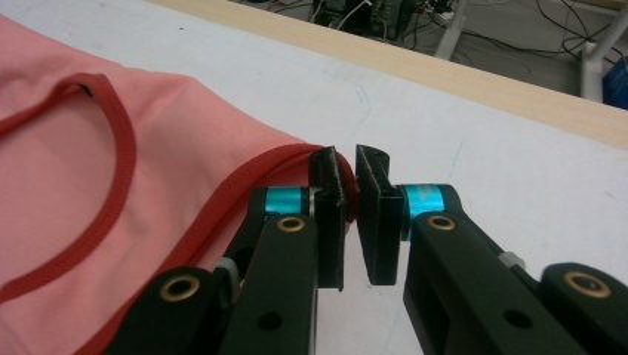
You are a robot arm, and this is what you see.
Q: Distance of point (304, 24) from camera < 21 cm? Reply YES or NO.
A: NO
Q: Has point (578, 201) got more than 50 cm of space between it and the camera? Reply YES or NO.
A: NO
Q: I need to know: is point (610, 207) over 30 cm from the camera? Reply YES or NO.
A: NO
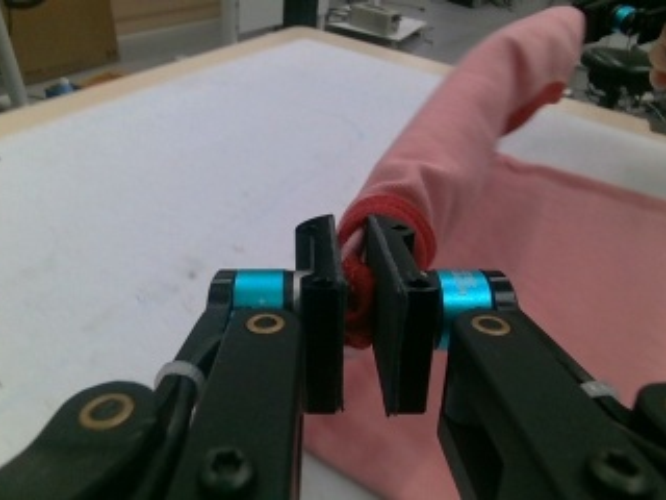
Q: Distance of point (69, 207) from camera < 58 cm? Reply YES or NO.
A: YES
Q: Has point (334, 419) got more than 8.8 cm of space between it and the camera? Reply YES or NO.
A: YES
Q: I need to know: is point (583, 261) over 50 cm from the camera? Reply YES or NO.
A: NO
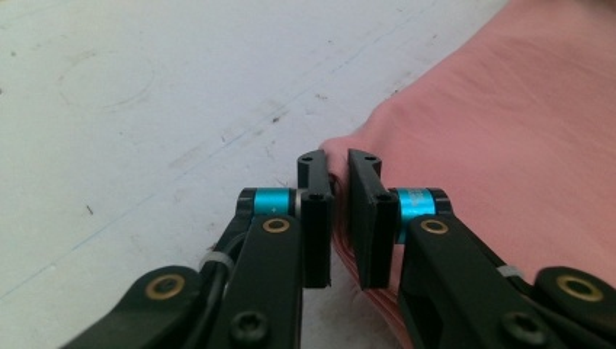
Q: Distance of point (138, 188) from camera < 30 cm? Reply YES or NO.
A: YES
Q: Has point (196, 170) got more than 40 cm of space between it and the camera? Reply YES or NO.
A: NO
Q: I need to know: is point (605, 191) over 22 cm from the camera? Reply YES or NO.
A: NO
